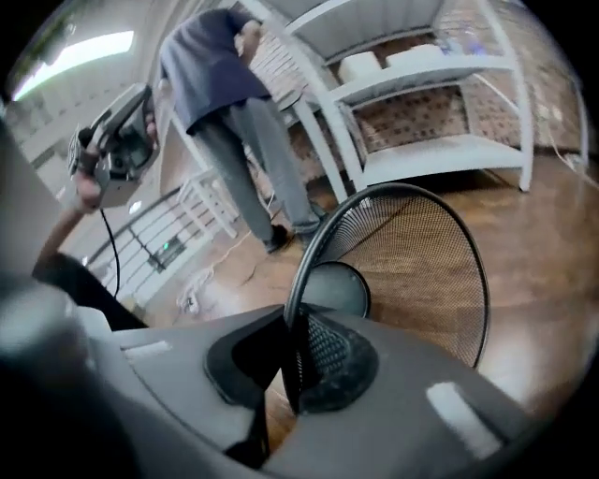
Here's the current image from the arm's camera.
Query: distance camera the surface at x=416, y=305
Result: 10.7 inches.
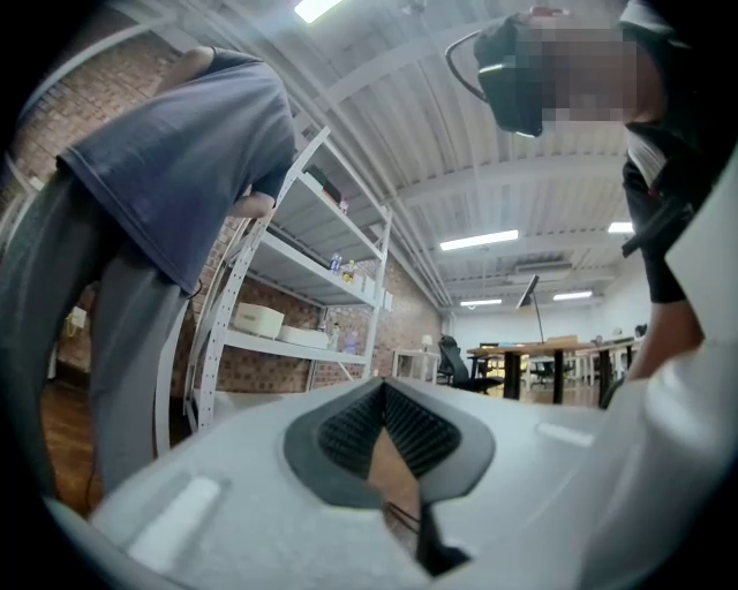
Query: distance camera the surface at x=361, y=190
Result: 50.3 inches.
